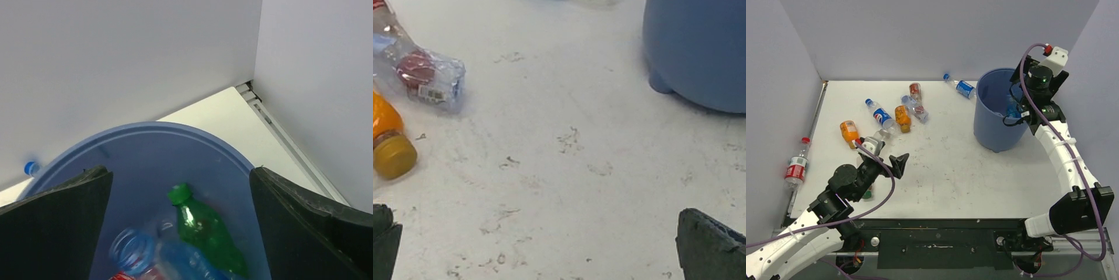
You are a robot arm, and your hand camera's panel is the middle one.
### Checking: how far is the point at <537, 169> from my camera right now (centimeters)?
47.7 cm or so.

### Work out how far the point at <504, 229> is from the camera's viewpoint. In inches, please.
16.9 in.

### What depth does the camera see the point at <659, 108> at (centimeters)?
It's 55.1 cm away.

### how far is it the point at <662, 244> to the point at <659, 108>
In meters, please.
The distance is about 0.175 m.

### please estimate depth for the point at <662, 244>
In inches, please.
It's roughly 17.2 in from the lens.

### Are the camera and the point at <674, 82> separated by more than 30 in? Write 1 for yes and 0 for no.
0

